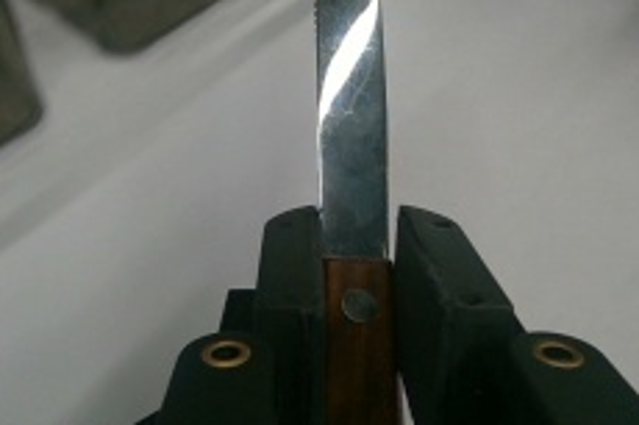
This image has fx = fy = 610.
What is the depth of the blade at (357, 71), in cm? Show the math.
Real size ≈ 1.1 cm
Endpoints: (322, 73), (383, 71)
Apparent size = √((383 - 322)² + (73 - 71)²) = 61 px
Depth = focal length × real size / apparent size = 610 × 1.1 / 61 = 11.0 cm
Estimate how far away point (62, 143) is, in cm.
19.1
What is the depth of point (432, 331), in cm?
7.9
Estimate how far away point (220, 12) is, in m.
0.23
